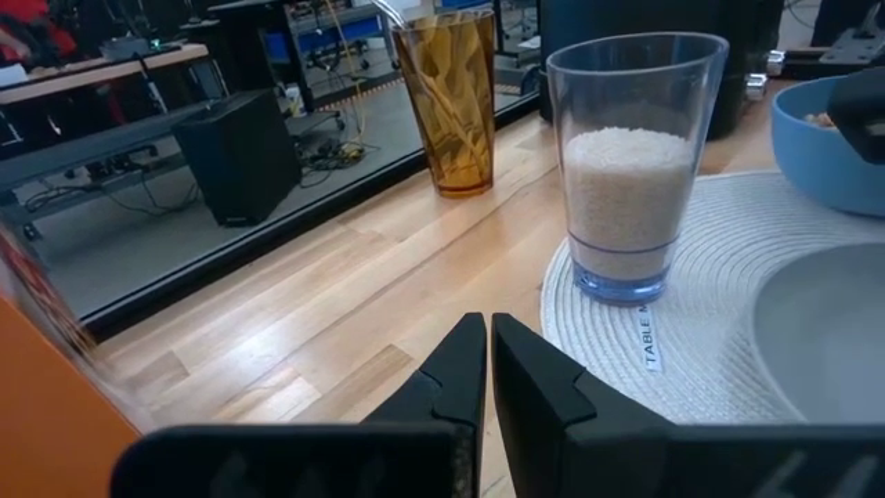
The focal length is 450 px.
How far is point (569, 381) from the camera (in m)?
0.07
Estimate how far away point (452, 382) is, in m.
0.07
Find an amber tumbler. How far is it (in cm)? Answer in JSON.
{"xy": [444, 42], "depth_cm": 36.8}
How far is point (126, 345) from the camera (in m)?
0.33
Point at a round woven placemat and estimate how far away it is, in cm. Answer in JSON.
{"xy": [754, 226], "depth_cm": 33.2}
